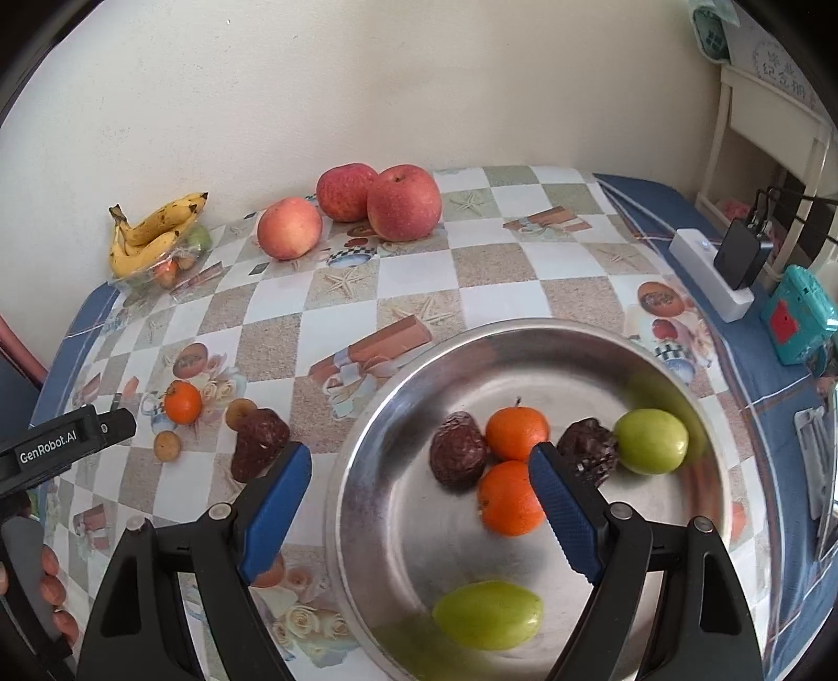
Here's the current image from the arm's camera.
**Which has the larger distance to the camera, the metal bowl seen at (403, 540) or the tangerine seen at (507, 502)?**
metal bowl

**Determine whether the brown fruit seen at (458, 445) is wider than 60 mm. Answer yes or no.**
no

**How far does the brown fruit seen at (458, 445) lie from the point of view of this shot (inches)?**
6.2

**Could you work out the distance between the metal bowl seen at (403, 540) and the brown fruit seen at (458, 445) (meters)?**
0.065

